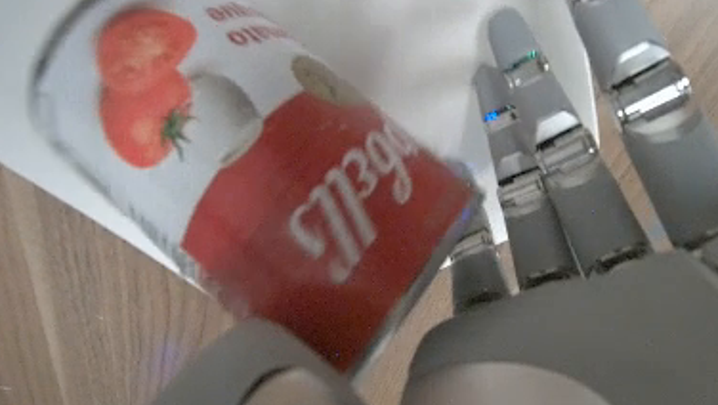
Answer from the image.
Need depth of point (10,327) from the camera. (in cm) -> 27.7 centimetres
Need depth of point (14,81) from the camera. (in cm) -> 15.8 centimetres
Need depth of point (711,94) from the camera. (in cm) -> 19.4 centimetres
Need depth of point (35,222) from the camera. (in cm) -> 22.6 centimetres
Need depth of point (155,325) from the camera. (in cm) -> 28.6 centimetres
